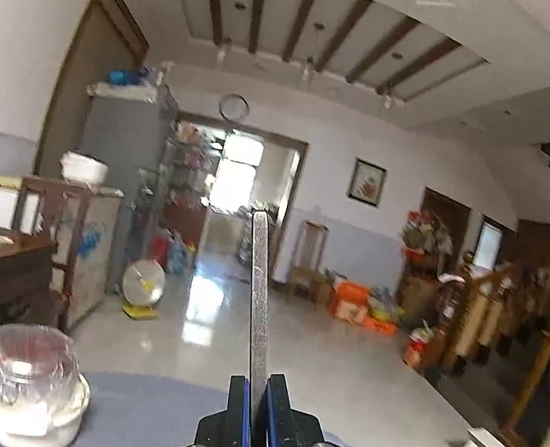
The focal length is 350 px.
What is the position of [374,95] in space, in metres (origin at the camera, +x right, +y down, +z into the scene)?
(1.208, -1.591, 3.967)

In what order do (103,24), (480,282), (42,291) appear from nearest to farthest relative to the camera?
1. (42,291)
2. (103,24)
3. (480,282)

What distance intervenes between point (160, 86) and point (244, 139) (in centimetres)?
202.6

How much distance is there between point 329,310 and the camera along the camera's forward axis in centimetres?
425.9

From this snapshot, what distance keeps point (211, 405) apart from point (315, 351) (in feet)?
7.697

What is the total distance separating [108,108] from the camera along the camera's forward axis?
2.569m

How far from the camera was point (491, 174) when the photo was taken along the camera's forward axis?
4.872 m

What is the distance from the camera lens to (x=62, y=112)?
7.244 ft

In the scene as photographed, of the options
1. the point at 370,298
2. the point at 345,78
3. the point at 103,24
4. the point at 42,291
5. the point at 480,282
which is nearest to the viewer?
the point at 42,291

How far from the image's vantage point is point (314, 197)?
183.32 inches

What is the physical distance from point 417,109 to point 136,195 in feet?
10.858

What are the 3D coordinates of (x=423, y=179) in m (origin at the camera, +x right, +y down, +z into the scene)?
(2.157, -0.713, 4.786)

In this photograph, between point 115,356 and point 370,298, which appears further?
point 370,298

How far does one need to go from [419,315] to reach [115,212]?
12.777 ft

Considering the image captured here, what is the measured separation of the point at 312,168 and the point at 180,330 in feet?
9.594

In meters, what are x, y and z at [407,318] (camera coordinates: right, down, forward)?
(1.827, 1.219, 4.421)

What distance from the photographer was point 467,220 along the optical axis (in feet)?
16.098

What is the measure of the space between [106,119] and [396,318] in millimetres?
3910

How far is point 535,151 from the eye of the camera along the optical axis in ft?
12.615

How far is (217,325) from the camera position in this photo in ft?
9.208

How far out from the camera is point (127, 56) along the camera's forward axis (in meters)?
3.060

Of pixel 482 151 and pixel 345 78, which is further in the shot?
pixel 482 151
